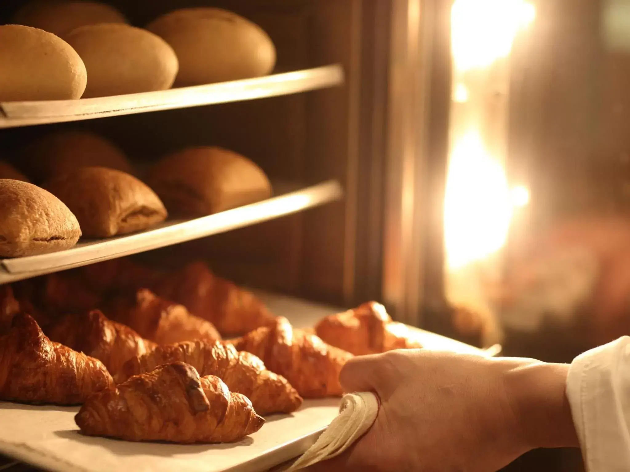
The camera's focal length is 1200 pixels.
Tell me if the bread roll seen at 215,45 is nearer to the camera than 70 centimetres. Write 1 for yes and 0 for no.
0
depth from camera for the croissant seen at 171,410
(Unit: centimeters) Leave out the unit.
85.8
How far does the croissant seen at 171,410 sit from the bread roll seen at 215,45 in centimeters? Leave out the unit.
35.9
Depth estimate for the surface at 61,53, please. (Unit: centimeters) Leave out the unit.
90.3
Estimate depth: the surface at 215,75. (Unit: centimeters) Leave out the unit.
107.4
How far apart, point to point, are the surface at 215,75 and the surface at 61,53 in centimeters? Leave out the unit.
19.9
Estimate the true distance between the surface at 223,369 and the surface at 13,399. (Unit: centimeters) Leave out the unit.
16.2
